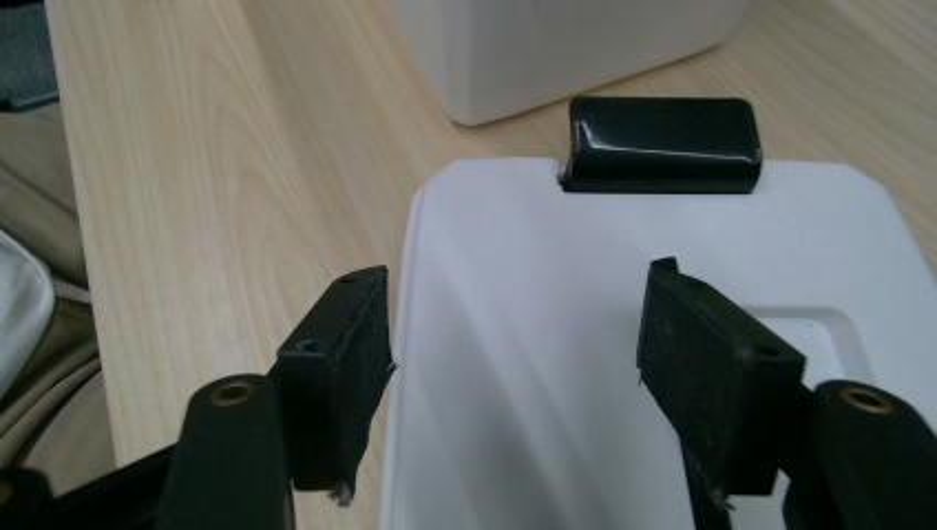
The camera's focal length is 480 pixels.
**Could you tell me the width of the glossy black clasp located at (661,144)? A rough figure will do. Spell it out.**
Three centimetres

